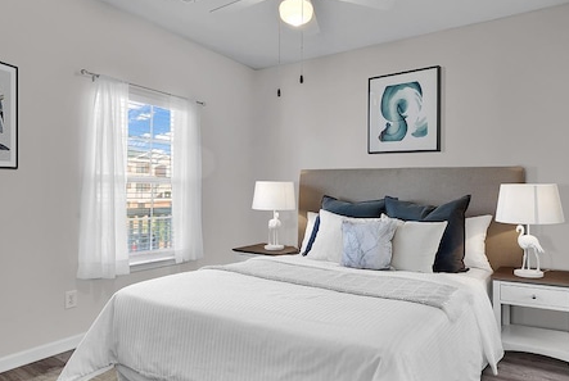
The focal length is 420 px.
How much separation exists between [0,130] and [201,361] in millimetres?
2072

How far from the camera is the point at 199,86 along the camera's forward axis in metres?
4.35

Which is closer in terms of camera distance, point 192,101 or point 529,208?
point 529,208

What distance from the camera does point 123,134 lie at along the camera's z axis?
11.8 feet

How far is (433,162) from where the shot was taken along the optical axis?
12.3 feet

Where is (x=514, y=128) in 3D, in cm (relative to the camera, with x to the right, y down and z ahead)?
(189, -51, 333)

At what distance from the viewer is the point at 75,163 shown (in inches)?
132

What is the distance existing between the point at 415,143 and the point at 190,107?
7.17ft

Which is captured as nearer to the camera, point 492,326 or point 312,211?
point 492,326

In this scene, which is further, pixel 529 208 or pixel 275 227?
pixel 275 227

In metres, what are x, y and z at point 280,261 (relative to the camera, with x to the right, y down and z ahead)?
(-0.02, 0.55, 3.31)

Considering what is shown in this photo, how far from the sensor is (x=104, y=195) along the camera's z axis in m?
3.44

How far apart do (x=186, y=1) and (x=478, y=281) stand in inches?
118

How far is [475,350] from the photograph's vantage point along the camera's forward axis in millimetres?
2312

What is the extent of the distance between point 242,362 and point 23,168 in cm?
214

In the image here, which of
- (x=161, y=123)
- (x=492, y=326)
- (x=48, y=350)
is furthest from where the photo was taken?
(x=161, y=123)

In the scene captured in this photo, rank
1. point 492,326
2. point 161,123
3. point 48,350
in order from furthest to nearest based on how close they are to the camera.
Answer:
point 161,123
point 48,350
point 492,326

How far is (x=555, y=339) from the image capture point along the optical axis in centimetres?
292

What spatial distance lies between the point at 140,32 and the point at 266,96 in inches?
63.1

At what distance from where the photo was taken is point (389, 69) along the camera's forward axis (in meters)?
3.99

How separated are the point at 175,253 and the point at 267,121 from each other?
6.00ft

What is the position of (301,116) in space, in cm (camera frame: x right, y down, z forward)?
(19, -82, 464)

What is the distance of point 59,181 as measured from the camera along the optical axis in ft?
10.7
